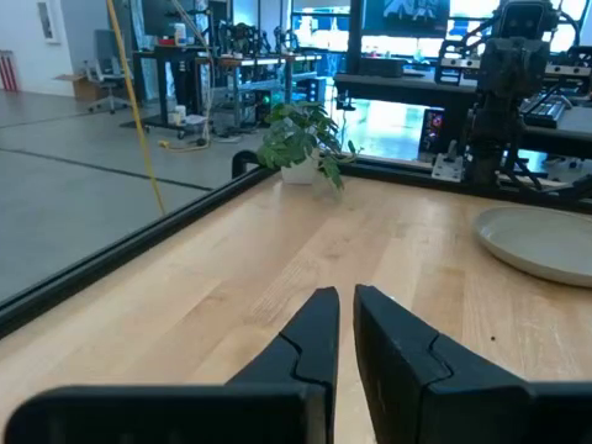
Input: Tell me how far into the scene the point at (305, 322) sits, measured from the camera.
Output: 8.1 centimetres
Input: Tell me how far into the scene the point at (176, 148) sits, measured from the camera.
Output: 337.6 centimetres
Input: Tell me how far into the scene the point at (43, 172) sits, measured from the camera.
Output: 274.8 centimetres
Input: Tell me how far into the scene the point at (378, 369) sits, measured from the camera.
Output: 8.3 centimetres
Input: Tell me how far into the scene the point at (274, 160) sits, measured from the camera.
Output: 59.3 centimetres
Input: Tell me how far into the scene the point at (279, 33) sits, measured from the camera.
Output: 378.4 centimetres
